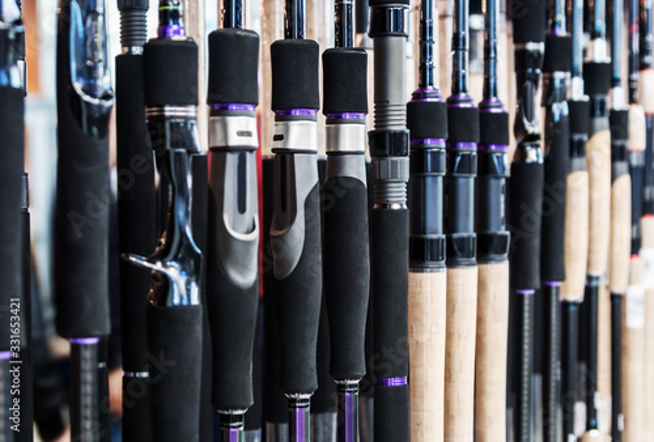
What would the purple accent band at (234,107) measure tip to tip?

Around 1.0 inches

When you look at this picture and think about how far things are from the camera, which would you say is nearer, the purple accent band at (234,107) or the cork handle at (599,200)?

The purple accent band

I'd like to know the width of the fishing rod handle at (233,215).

Around 1.0 inches

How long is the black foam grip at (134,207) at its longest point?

Around 7.1 inches

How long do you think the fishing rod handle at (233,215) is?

Around 8.3 inches

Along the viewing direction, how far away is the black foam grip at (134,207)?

Around 31.1 inches

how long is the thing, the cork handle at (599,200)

Around 4.2 inches

